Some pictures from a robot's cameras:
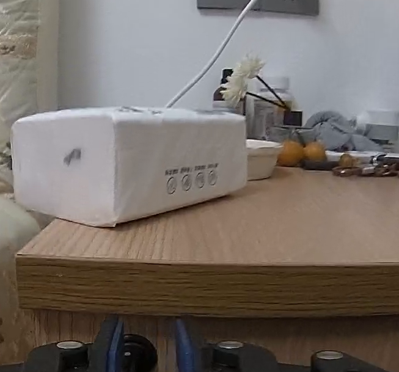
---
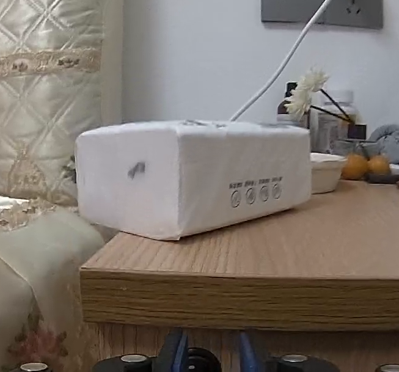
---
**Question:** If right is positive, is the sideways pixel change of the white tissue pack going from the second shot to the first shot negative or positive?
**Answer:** negative

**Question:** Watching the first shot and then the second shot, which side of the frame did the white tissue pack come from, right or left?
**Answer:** left

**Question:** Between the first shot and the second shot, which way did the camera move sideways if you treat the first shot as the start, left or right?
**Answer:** left

